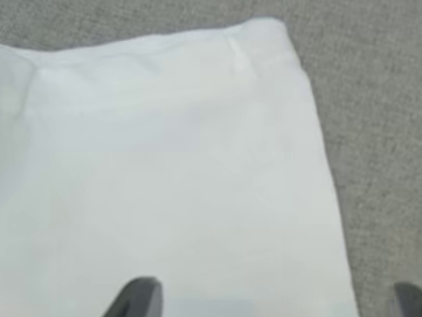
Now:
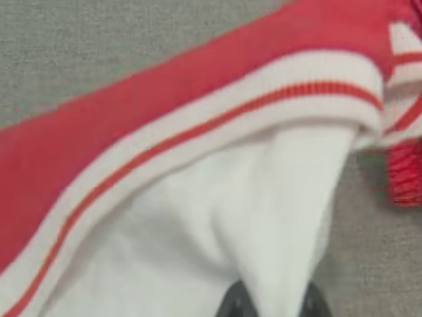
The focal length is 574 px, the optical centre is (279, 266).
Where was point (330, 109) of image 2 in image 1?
moved
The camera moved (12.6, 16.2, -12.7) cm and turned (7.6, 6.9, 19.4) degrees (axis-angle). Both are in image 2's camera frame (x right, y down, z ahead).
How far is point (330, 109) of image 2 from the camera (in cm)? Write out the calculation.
In image 1: it moved, so can't triangulate
Depth by eye ~ 11.8 cm
